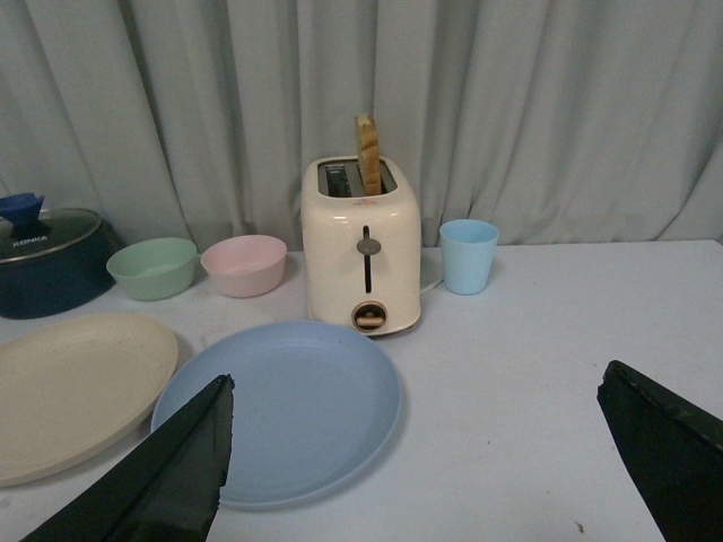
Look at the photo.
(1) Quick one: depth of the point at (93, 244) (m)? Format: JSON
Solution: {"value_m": 0.61}
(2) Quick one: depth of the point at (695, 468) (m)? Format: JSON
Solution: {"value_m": 0.07}
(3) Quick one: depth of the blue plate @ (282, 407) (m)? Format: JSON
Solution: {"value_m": 0.44}
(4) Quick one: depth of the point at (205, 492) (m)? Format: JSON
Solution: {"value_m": 0.08}
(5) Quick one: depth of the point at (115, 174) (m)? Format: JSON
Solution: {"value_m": 0.63}
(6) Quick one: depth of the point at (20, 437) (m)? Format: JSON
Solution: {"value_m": 0.41}
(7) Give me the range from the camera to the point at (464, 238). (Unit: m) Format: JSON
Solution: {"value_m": 0.64}
